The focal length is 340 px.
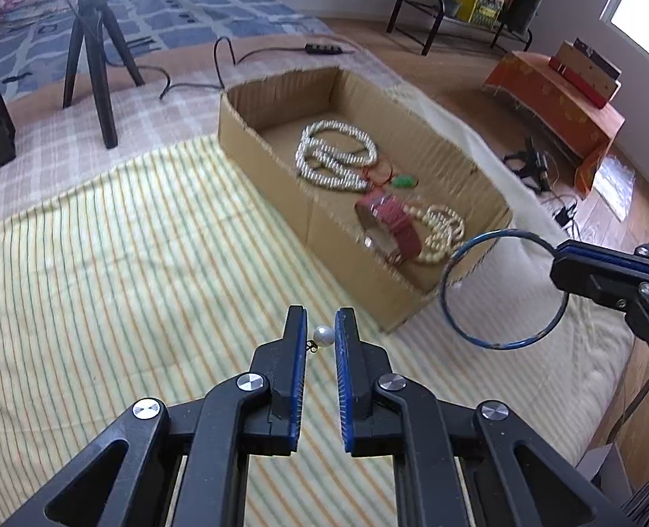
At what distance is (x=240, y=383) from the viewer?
0.263ft

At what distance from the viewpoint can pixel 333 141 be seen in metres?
0.35

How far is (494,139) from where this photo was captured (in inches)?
46.77

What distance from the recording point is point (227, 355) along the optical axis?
217 millimetres

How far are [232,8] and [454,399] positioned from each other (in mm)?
914

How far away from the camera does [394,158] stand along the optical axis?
361 millimetres

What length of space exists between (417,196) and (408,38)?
6.403 feet

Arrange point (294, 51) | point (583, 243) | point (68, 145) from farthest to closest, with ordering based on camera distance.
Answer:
point (294, 51)
point (68, 145)
point (583, 243)

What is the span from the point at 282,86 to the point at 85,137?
23.7 cm

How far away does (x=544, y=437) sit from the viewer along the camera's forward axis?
0.23 m

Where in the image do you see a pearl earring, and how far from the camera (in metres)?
(322, 337), 0.125 metres

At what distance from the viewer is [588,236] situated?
100.8 centimetres

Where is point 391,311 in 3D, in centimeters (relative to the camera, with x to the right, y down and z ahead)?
(4.7, 3.4, 23.3)

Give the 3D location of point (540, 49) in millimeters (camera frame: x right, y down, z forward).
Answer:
(1954, -1843, 2056)

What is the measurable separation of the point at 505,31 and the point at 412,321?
8.725ft

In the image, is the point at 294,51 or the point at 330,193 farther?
the point at 294,51

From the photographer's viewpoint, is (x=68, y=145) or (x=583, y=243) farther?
(x=68, y=145)

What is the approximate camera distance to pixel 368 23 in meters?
1.69
